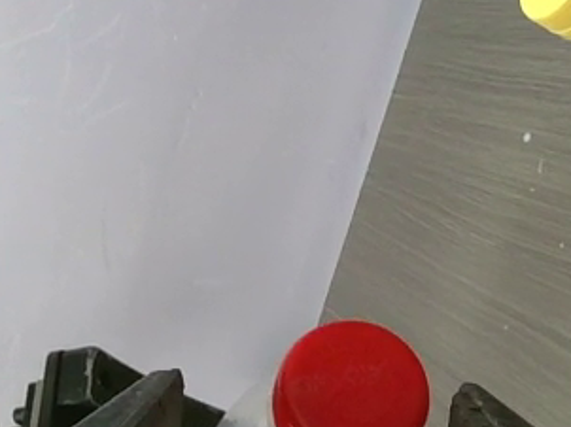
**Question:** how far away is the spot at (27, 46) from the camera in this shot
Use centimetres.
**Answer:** Its depth is about 68.7 centimetres.

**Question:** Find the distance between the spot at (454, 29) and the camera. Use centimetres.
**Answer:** About 67.3 centimetres from the camera.

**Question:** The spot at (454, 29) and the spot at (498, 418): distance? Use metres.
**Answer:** About 0.605 metres apart.

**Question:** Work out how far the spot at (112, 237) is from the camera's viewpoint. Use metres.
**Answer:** Somewhere near 0.755 metres.

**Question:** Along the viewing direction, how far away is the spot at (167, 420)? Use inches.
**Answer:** Depth: 5.1 inches.

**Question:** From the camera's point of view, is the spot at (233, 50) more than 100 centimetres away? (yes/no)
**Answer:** No.

